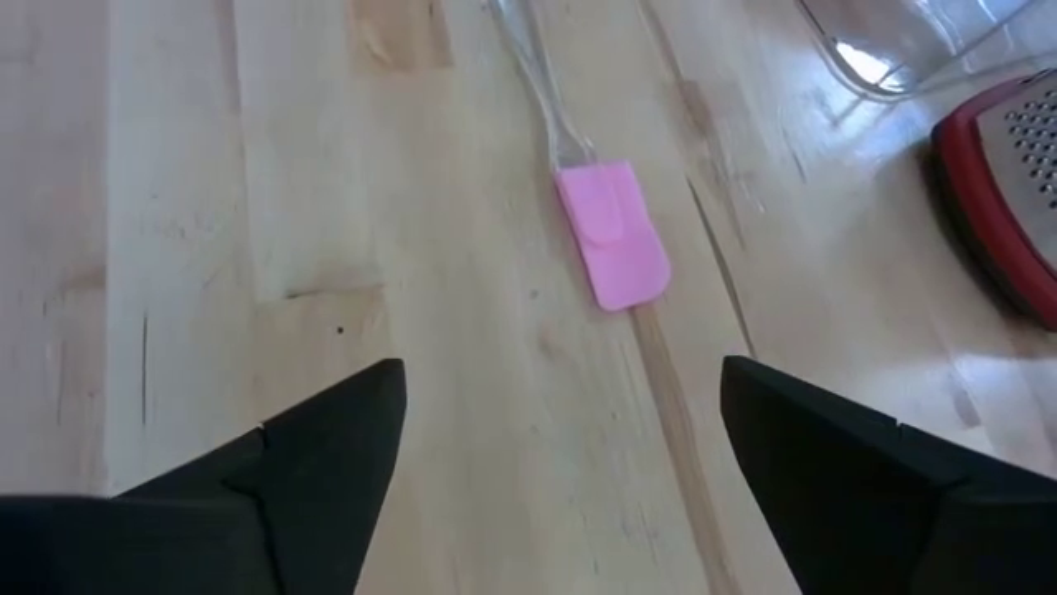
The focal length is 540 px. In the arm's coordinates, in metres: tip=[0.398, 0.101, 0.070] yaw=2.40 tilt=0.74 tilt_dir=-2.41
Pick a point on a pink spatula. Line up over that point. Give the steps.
Pink spatula: at (621, 248)
Going straight down, the gripper lands at: (536, 436)
Error right in the picture ~ 0.033 m
Error up in the picture ~ 0.071 m
Picture right, in the arm's axes = (cos(yaw), sin(yaw)) = (cos(2.40), sin(2.40)) = (-0.737, 0.675)
Picture up, in the arm's axes = (-sin(yaw), cos(yaw)) = (-0.675, -0.737)
Move = error right * picture right + error up * picture up = 0.033 * (-0.737, 0.675) + 0.071 * (-0.675, -0.737) = (-0.072, -0.030) m
New position = tip + move = (0.398, 0.101) + (-0.072, -0.030) = (0.326, 0.071) m
Length of the move = sqrt((-0.072)**2 + (-0.030)**2) = 0.078 m
Already lined up (within 0.02 m)? 0.078 >= 0.02, so no
